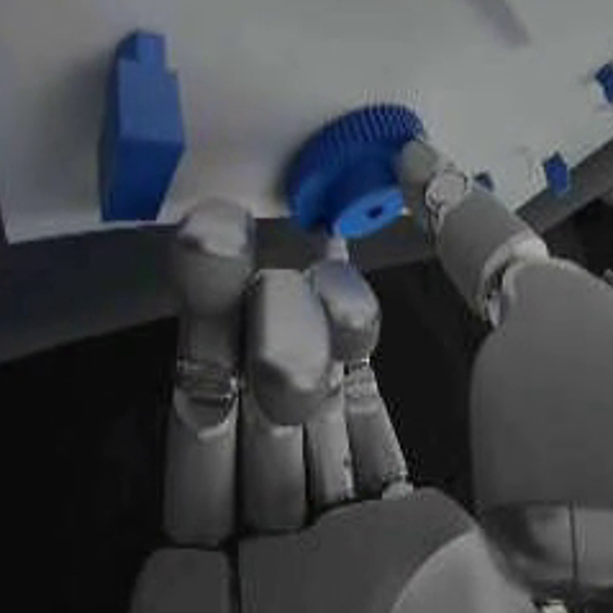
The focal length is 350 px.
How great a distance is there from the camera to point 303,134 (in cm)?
11.1

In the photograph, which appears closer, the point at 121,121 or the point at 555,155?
the point at 121,121

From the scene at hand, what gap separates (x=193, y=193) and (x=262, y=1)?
62 millimetres

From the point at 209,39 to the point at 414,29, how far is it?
0.182 feet

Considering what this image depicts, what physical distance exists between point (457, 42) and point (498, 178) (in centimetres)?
15.0

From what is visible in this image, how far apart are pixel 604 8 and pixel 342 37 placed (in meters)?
0.106

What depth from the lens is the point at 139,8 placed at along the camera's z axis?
0.059 meters

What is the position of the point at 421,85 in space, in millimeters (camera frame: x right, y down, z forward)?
(37, -62, 105)

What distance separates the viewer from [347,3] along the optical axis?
7.1cm

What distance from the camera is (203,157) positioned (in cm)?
10.4

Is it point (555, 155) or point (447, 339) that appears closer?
point (555, 155)

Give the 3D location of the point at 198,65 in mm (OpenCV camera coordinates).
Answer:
(-28, -45, 75)

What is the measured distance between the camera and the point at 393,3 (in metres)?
0.074

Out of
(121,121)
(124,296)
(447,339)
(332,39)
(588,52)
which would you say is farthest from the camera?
(447,339)

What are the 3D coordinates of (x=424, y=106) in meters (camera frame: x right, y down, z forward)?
(0.042, -0.062, 0.117)

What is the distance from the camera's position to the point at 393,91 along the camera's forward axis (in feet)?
0.343

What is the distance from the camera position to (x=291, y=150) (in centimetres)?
11.6

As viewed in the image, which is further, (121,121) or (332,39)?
(332,39)

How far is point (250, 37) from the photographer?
7.3cm

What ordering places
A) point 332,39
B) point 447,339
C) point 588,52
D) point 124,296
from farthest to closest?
point 447,339, point 124,296, point 588,52, point 332,39

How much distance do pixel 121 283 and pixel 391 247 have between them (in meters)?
0.210

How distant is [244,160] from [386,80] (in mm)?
50

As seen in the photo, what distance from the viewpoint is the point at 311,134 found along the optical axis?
113 millimetres
